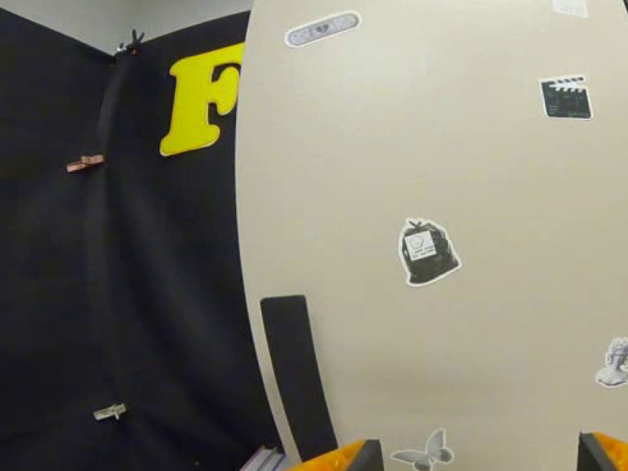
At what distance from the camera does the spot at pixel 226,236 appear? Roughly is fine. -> 91 cm
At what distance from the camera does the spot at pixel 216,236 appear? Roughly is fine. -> 92 cm
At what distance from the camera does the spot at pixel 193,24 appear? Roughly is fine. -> 107 cm
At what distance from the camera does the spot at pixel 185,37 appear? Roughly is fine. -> 100 cm
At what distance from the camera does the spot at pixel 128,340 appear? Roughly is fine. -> 95 cm
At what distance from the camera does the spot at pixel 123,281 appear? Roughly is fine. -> 96 cm
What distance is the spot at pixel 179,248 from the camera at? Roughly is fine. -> 95 cm
